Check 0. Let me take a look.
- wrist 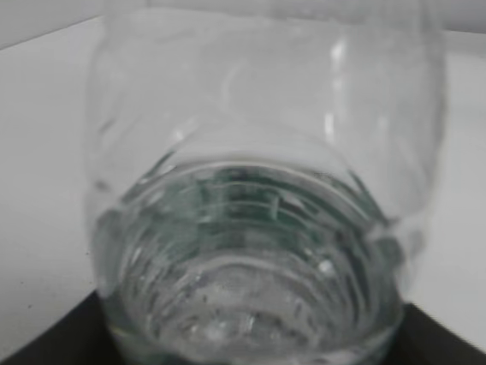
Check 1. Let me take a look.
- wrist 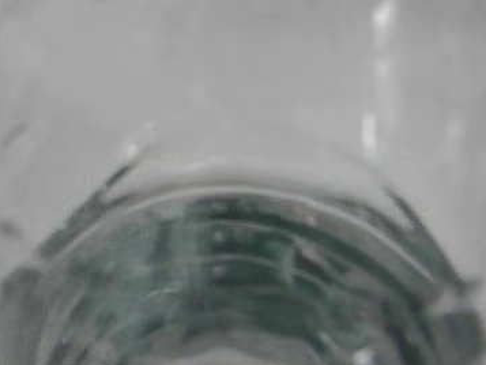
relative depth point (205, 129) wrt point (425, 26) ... -130 mm.
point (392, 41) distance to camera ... 424 mm.
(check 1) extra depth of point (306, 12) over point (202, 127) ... 130 mm.
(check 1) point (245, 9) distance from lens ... 447 mm.
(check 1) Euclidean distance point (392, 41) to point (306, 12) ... 63 mm.
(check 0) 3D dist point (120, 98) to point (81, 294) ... 203 mm.
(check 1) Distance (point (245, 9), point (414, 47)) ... 111 mm.
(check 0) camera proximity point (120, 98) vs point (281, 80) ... Point (120, 98).
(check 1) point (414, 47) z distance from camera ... 421 mm.
